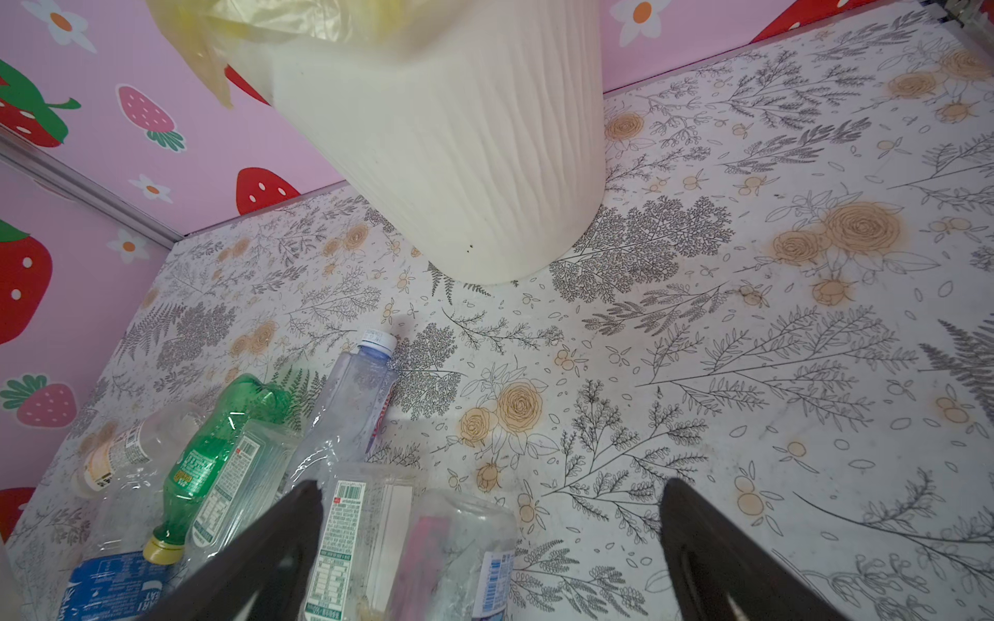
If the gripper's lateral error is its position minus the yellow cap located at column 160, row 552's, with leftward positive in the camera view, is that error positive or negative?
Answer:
negative
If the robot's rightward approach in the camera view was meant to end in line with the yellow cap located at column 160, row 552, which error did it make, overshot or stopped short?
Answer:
overshot
